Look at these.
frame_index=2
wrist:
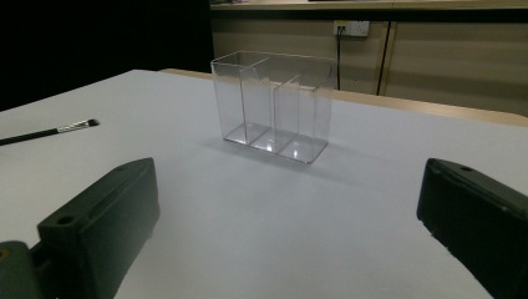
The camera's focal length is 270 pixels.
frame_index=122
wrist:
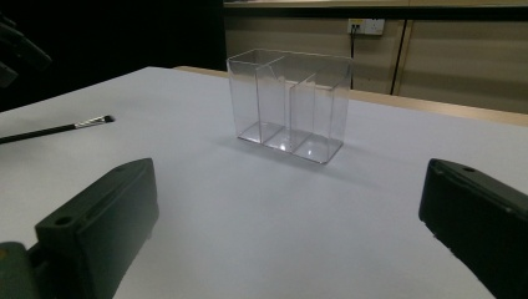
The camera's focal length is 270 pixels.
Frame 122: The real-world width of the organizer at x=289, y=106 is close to 5.2 inches.
